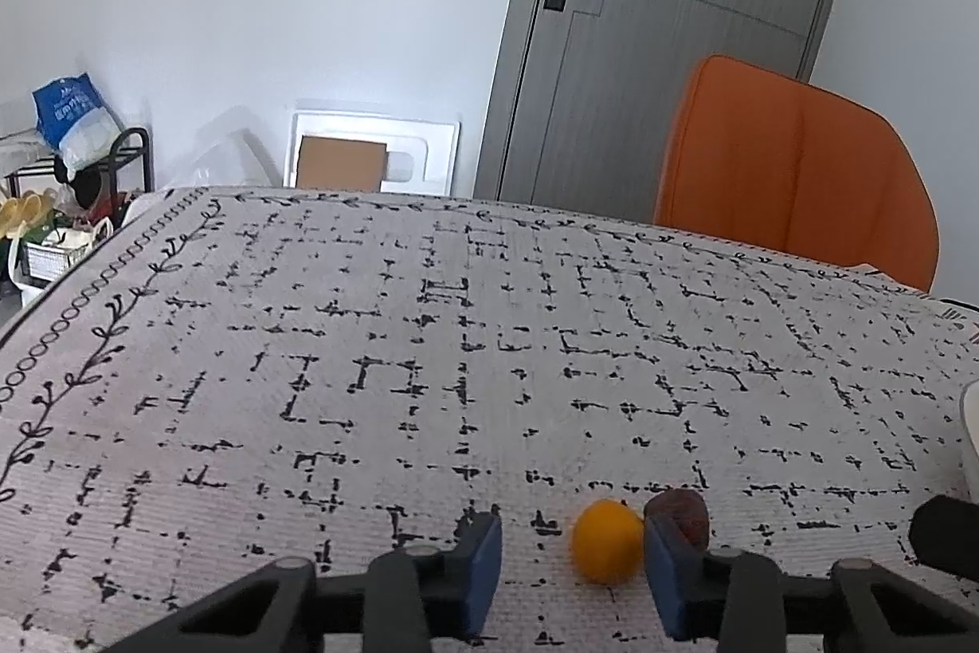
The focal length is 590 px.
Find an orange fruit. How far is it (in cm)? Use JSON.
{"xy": [605, 545], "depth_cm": 16.9}
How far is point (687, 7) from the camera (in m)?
1.33
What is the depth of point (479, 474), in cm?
19.3
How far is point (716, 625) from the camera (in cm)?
9.4
